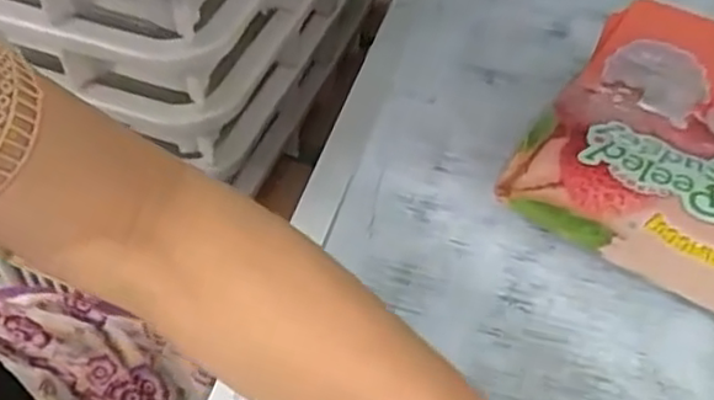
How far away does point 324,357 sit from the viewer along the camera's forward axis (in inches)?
11.39

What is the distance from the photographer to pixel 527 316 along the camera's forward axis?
44.0 centimetres

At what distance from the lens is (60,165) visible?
28.8 cm

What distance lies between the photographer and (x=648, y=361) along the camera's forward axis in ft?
1.376

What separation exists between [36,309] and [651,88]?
445 mm

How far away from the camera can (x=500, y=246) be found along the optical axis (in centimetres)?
47.0

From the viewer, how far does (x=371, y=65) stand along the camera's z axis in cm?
58.2

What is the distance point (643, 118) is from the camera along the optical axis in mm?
514

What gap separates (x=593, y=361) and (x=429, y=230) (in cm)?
12.3

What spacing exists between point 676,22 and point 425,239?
0.284 meters

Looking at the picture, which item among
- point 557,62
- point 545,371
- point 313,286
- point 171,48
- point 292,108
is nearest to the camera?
point 313,286

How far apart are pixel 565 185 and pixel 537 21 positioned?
7.80 inches

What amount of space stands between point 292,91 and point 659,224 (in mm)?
365

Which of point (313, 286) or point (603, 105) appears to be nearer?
point (313, 286)

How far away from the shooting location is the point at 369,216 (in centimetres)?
48.8

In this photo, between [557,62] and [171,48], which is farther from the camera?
[557,62]

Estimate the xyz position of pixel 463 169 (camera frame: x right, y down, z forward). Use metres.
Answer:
(0.071, -0.021, 0.512)

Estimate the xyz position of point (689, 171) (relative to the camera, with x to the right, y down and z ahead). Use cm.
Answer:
(20.5, -1.8, 47.6)

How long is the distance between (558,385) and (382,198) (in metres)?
0.159

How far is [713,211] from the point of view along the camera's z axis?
0.455 meters

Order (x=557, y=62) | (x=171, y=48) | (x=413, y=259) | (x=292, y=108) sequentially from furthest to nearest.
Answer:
1. (x=292, y=108)
2. (x=557, y=62)
3. (x=171, y=48)
4. (x=413, y=259)

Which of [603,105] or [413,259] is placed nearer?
[413,259]

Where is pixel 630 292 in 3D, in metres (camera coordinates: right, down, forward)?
(0.158, 0.053, 0.447)
